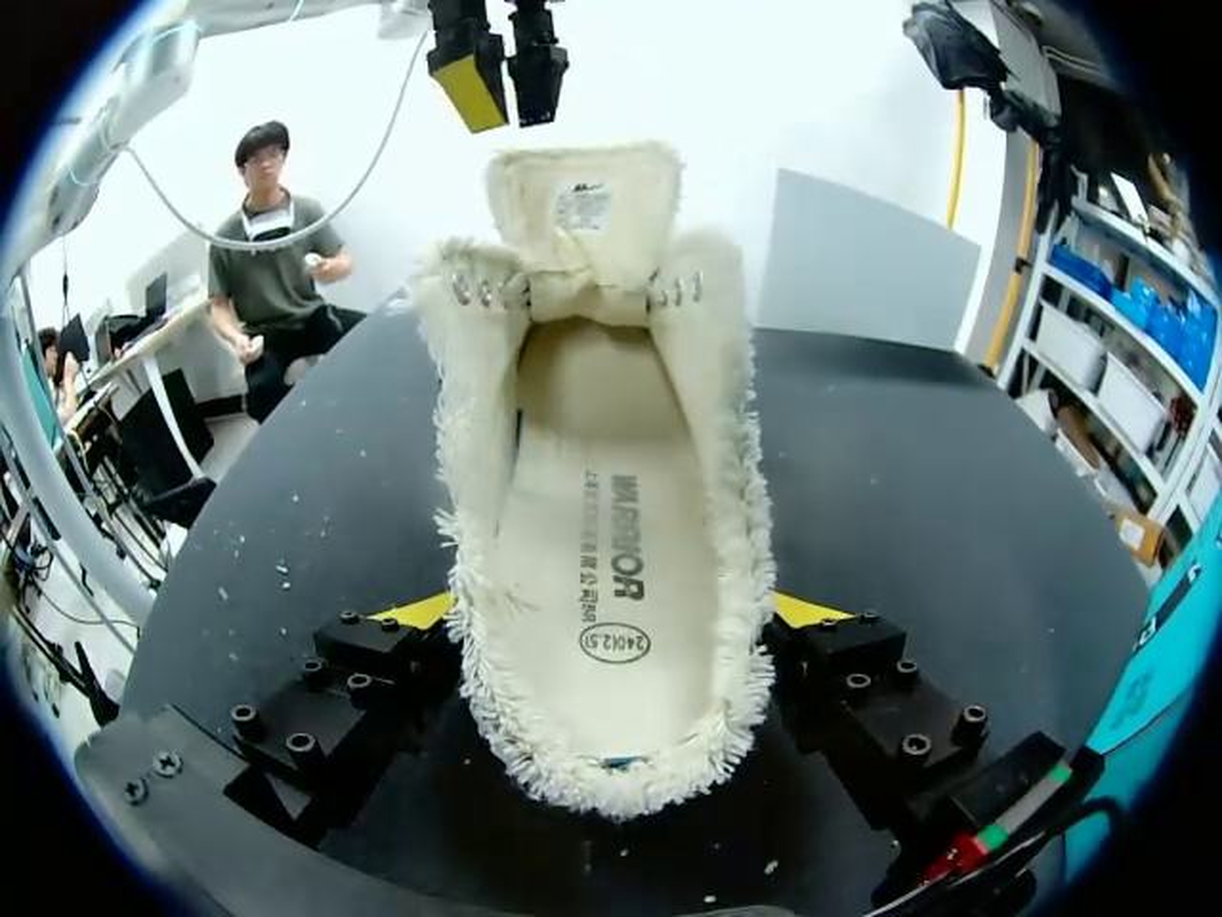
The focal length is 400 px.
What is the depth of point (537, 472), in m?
0.134
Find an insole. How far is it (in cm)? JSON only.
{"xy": [604, 564], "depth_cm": 10.9}
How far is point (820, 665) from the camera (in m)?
0.064
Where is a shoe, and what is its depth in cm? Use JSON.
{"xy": [587, 339], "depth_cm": 16.2}
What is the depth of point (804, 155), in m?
1.103
